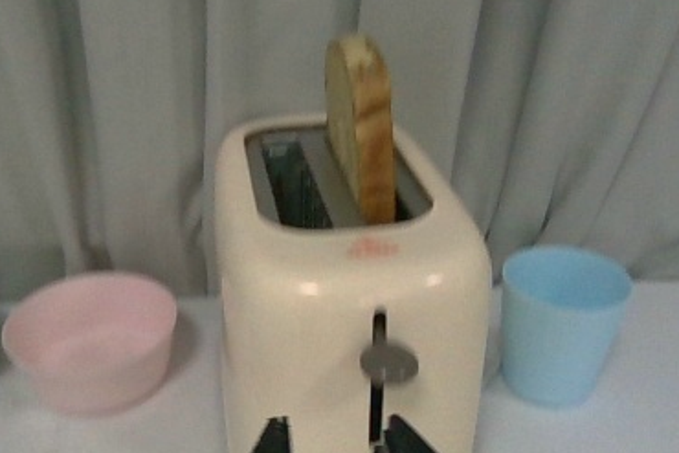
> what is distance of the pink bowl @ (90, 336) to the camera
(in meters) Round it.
I'd estimate 0.55 meters.
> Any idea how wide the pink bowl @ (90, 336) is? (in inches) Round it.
Somewhere near 4 inches.
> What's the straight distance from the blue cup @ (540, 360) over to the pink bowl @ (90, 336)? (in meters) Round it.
Around 0.31 meters.
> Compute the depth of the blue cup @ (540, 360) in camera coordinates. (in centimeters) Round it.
About 46 centimeters from the camera.
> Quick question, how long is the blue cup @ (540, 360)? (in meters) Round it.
around 0.10 meters
